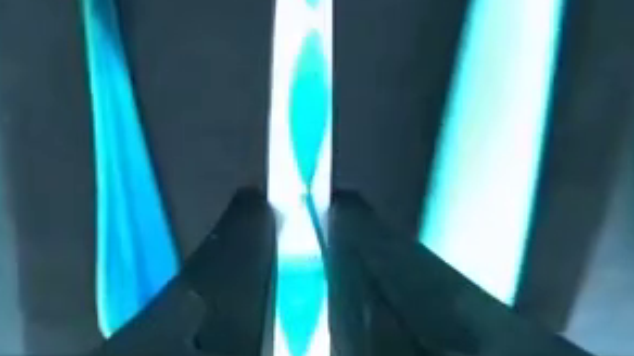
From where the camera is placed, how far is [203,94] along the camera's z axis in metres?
0.136

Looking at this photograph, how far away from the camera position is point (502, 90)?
13.6 centimetres

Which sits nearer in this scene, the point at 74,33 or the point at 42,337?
the point at 74,33

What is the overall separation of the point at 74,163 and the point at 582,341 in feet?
0.408

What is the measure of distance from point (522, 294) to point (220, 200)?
7.4 centimetres

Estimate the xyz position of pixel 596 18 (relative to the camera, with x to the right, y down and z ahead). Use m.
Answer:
(0.052, -0.030, 0.135)

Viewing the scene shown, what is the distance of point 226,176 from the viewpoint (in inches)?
5.75

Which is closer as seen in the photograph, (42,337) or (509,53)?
(509,53)

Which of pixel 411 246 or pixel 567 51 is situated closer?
pixel 411 246

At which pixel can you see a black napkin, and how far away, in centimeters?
[1,33], 12.8 centimeters

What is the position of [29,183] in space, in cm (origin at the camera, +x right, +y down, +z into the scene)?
(-6.2, 0.1, 14.6)

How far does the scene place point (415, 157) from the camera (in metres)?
0.147

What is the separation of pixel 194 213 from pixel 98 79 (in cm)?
3.6

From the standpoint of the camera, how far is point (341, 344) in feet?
0.291

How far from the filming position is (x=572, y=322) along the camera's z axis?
0.174 meters

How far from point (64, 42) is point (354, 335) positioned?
0.082 meters

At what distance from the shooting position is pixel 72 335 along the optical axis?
16.9 cm

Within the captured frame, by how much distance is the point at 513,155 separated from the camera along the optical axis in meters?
0.142
